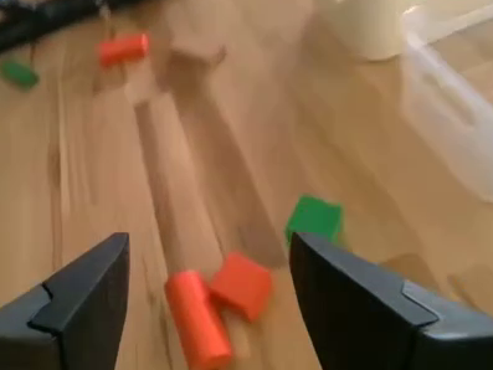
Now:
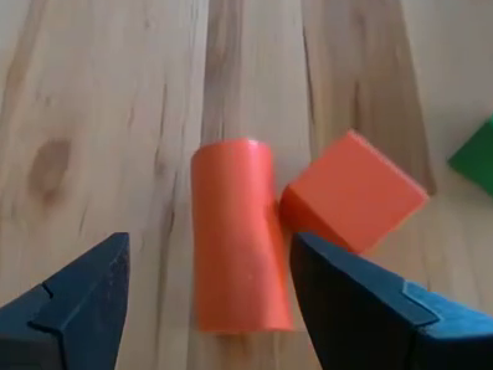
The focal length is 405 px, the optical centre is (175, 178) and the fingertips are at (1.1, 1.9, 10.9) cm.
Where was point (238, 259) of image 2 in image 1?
[197, 330]
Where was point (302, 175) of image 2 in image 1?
[215, 281]
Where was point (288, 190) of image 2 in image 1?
[211, 289]
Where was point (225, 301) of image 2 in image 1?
[197, 352]
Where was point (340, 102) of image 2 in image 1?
[234, 241]
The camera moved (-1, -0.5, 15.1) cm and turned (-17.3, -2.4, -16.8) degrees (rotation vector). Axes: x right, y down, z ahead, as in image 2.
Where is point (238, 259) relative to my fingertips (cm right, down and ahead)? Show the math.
In image 1: (197, 330)
Lens distortion: small
Corrected for the turn = (197, 330) rotated by (17.3, 2.4, 16.8) degrees = (187, 205)
Disparity in y = 205 − 259 = -54 px
Pixels from centre = 205 − 178 = 27 px
Depth = (focal length × move down − pixels from centre × move ahead) / disparity = (405 × (-0.5) − 27 × 15.1) / (-54) = (-202.5 − 407.7) / (-54) = -610.2 / (-54) = 11.3 cm
Right of the camera = (x − centre x) × depth / focal length = (238 − 175) × 11.3 / 405 = 1.8 cm
Down from the camera = (y − centre y) × depth / focal length = (259 − 178) × 11.3 / 405 = 2.3 cm
From the fingertips = (right, down, depth) − fingertips = (1.8, 2.3, 11.3) − (1.1, 1.9, 10.9) = (0.7, 0.4, 0.4) cm
If I closed now, would that point be between the fingertips? yes
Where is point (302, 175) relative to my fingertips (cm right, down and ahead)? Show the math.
In image 1: (215, 281)
Lens distortion: small
Corrected for the turn = (215, 281) rotated by (17.3, 2.4, 16.8) degrees = (217, 168)
Disparity in x = 217 − 302 = -85 px
Pixels from centre = 217 − 175 = 42 px
Depth = (focal length × move right − pixels from centre × move ahead) / disparity = (405 × (-1) − 42 × 15.1) / (-85) = (-405 − 634.2) / (-85) = -1039.2 / (-85) = 12.2 cm
Right of the camera = (x − centre x) × depth / focal length = (302 − 175) × 12.2 / 405 = 3.8 cm
Down from the camera = (y − centre y) × depth / focal length = (175 − 178) × 12.2 / 405 = -0.1 cm
From the fingertips = (right, down, depth) − fingertips = (3.8, -0.1, 12.2) − (1.1, 1.9, 10.9) = (2.7, -2.0, 1.3) cm
If I closed now, would that point be between the fingertips? no
